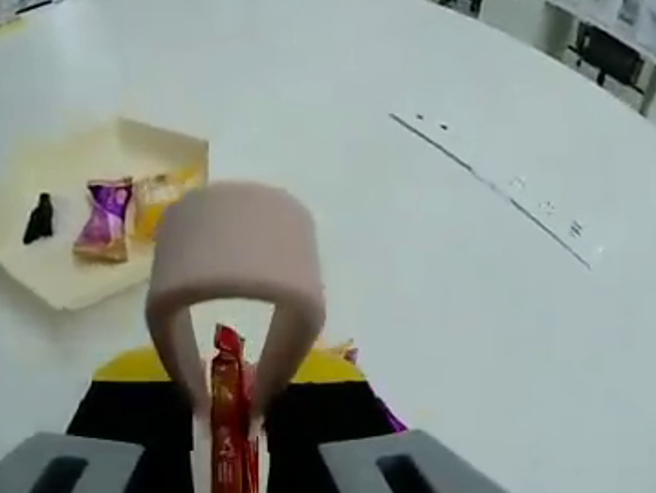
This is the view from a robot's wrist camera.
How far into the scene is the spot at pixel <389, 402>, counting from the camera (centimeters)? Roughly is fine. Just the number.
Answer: 24
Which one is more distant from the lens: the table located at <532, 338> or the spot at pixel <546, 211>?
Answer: spot at pixel <546, 211>
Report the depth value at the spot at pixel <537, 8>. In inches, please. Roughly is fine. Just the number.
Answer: 65
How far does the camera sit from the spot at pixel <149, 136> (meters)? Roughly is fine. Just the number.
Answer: 0.33
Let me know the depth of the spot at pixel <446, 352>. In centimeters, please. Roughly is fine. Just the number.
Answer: 26
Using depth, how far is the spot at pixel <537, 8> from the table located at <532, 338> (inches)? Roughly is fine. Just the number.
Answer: 86
